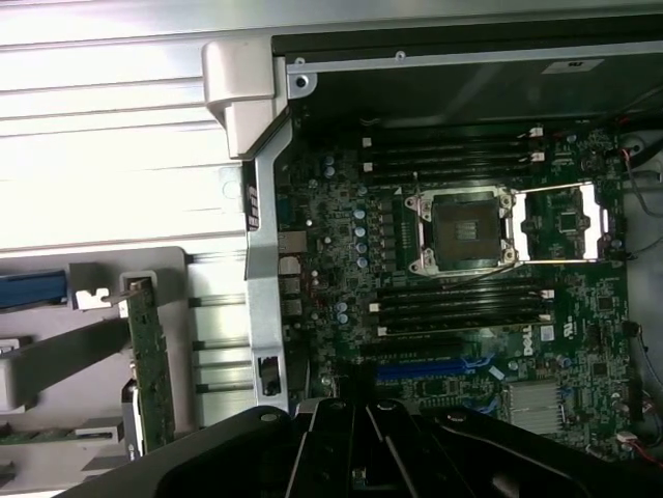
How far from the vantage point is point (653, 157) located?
37.3 centimetres

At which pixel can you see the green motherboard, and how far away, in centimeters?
(342, 222), 35.1 centimeters

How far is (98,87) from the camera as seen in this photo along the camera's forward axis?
364mm

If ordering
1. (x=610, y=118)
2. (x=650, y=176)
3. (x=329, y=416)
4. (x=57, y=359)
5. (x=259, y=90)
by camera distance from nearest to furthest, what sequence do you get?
(x=329, y=416)
(x=259, y=90)
(x=57, y=359)
(x=610, y=118)
(x=650, y=176)

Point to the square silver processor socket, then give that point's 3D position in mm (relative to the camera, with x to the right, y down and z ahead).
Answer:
(461, 233), at (113, -17, 352)

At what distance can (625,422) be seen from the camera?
36.1 cm

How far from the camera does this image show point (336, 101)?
26.1cm

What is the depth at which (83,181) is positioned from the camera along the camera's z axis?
366 mm

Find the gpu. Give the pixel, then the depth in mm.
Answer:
(151, 363), 314 mm

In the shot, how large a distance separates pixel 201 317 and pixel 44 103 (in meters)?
0.24

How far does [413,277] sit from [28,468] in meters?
0.39

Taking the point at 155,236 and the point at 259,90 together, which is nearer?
the point at 259,90

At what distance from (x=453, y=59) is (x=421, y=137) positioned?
143mm

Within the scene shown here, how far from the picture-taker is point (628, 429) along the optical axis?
36.2 cm

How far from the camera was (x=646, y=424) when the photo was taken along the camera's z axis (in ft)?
1.19

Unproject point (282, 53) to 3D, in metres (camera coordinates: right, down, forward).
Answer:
(-0.024, -0.099, 0.200)

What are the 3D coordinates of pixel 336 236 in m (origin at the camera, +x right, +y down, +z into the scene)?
(0.005, -0.015, 0.351)

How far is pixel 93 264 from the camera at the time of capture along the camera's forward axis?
0.36 m

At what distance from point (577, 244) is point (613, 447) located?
0.610 feet
